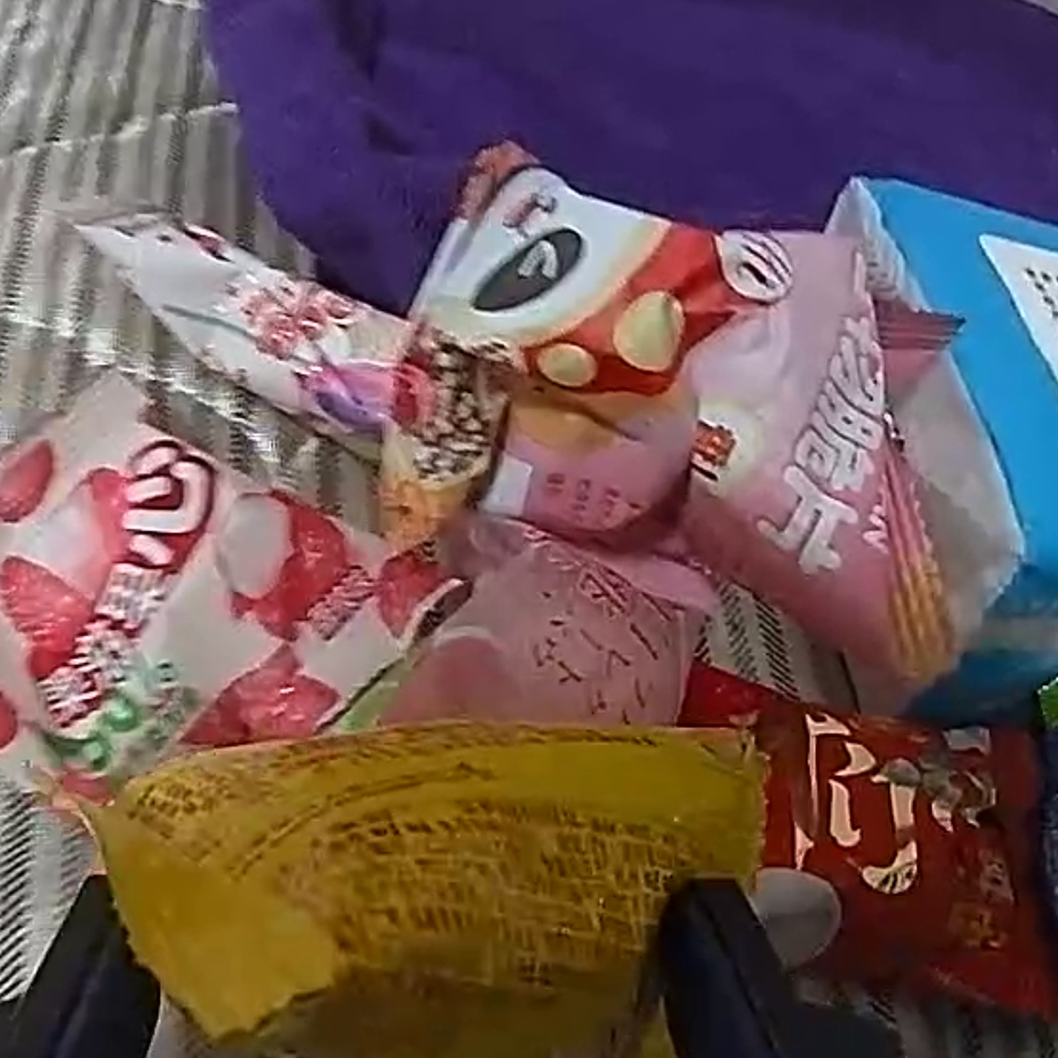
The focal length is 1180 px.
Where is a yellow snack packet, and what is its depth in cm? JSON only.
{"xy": [413, 919], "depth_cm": 8.7}
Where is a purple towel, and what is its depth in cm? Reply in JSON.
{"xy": [413, 6], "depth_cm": 29.8}
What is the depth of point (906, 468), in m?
0.15
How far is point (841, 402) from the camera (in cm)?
14.4
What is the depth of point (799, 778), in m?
0.16
